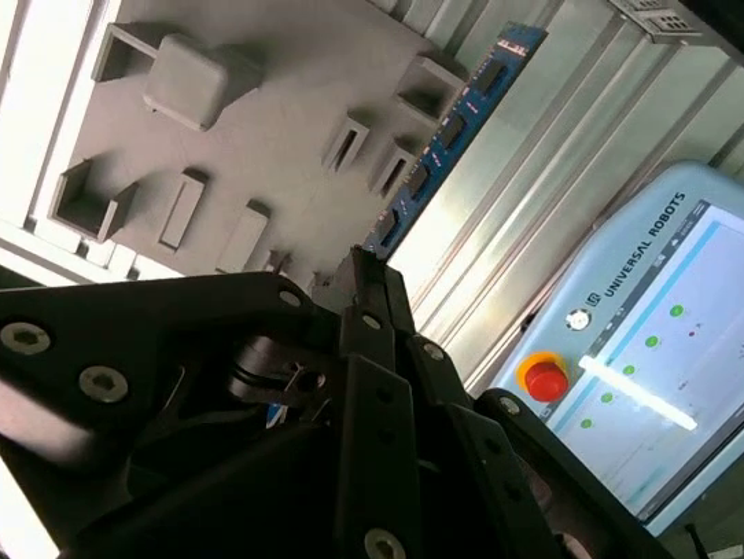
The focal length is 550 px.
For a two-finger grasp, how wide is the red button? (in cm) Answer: 2.9 cm.
